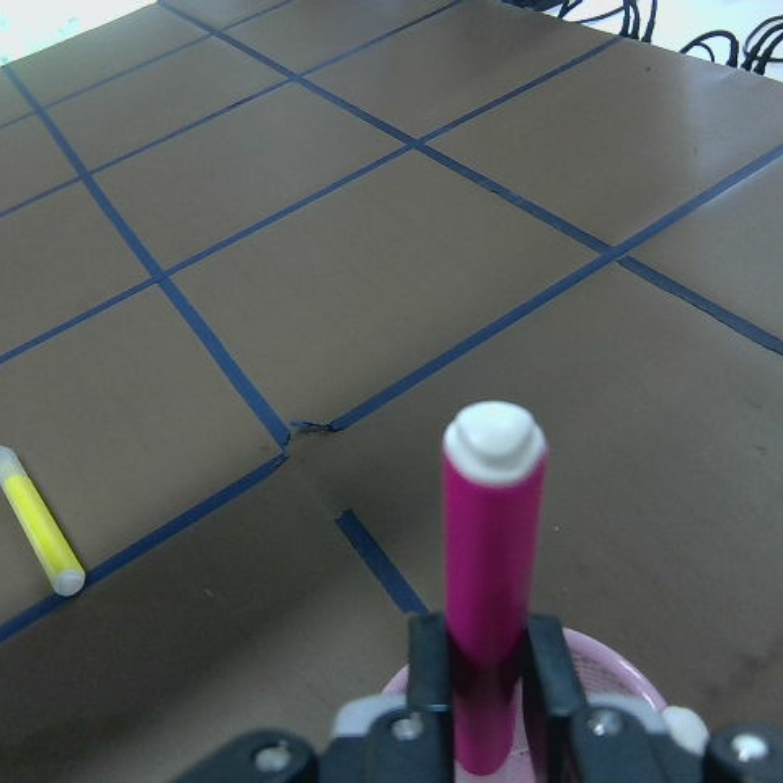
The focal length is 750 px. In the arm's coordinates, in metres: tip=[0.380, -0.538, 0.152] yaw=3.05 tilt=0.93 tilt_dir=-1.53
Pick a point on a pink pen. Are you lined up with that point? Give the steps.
Pink pen: pixel (496, 449)
Where the gripper would land if lowered straight down: (486, 670)
Offset right in the image ~ 0.012 m
Offset up in the image ~ -0.005 m, ignoring height (the point only appears above the landing spot because of the viewpoint)
Image right, in the arm's axes = (cos(yaw), sin(yaw)) = (cos(3.05), sin(3.05)) = (-0.996, 0.091)
Image up, in the arm's axes = (-sin(yaw), cos(yaw)) = (-0.091, -0.996)
Move = offset right * image right + offset up * image up = 0.012 * (-0.996, 0.091) + (-0.005) * (-0.091, -0.996) = (-0.011, 0.006) m
Goal = tip + move = (0.380, -0.538) + (-0.011, 0.006) = (0.369, -0.532) m
Length of the move = sqrt((-0.011)**2 + 0.006**2) = 0.013 m
Lined up (within 0.02 m)? 0.013 < 0.02, so yes
